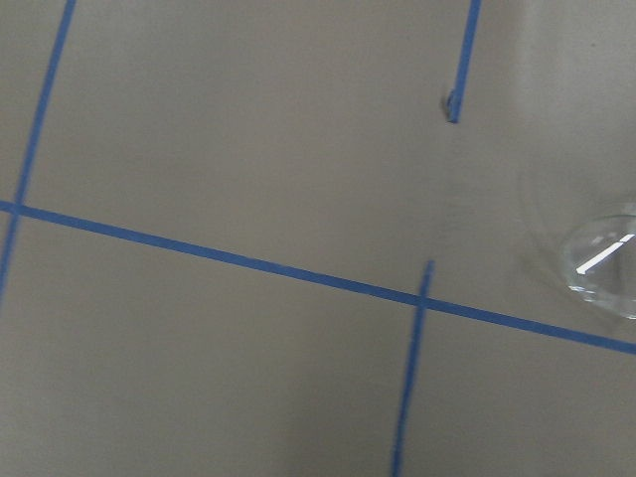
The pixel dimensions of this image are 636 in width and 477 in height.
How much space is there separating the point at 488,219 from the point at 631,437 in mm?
233

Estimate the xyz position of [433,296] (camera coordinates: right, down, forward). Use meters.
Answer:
(0.107, 0.051, 0.428)

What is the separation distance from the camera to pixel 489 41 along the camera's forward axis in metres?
0.45

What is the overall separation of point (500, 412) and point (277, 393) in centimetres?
20.2

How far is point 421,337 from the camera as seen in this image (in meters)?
0.42

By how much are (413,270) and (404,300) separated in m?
0.03

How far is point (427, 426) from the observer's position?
41.8cm

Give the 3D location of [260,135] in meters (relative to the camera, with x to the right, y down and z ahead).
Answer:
(-0.055, -0.102, 0.445)

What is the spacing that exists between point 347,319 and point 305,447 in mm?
121

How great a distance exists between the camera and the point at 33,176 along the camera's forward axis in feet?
1.47

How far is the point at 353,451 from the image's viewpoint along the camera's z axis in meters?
0.42

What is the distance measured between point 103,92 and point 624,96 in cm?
50.4

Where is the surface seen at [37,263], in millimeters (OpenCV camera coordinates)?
(-269, 22, 441)

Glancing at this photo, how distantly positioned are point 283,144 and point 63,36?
24.9cm

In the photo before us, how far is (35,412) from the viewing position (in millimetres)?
429

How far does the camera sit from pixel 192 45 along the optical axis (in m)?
0.46

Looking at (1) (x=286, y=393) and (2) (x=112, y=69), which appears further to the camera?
(2) (x=112, y=69)

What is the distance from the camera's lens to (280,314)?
1.412ft

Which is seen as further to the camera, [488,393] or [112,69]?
[112,69]

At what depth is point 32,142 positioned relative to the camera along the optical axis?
0.45 metres
